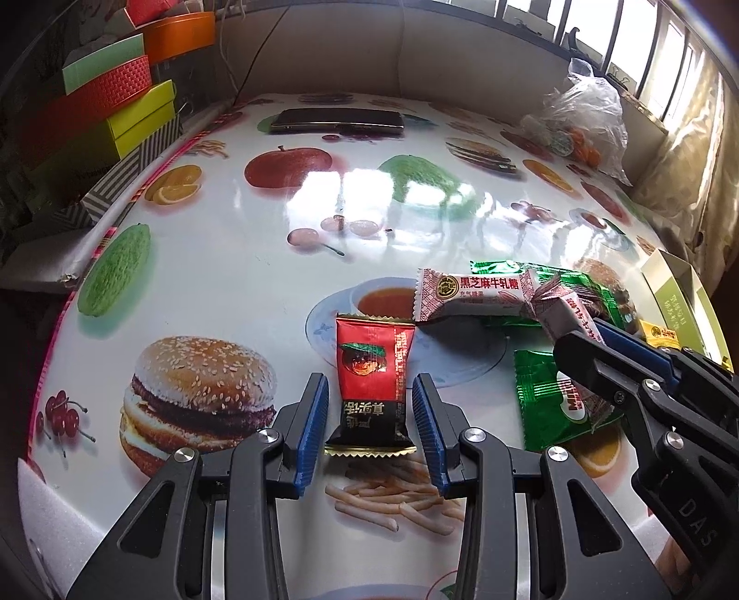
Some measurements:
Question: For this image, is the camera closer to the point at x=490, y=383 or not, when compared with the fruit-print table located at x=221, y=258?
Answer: yep

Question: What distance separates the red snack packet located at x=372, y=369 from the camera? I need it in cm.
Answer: about 11.9 centimetres

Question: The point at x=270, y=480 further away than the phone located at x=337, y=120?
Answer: nope

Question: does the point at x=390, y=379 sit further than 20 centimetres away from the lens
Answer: nope

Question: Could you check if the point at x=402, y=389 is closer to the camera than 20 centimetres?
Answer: yep

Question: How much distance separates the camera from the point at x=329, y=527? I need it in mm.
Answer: about 94 millimetres

